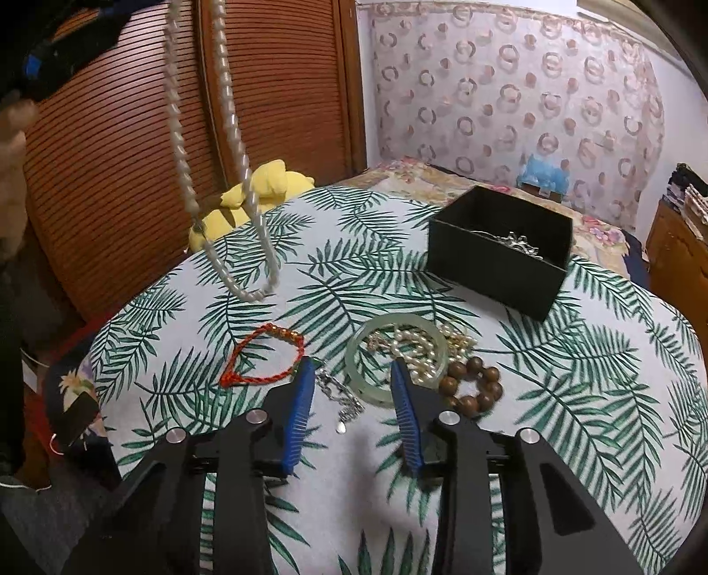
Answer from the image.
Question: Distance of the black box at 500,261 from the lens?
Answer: 19.4 cm

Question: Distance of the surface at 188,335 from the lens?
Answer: 22.3 cm

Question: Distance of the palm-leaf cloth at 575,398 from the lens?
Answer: 13.9 cm

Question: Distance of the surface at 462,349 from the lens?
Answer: 18.3 cm

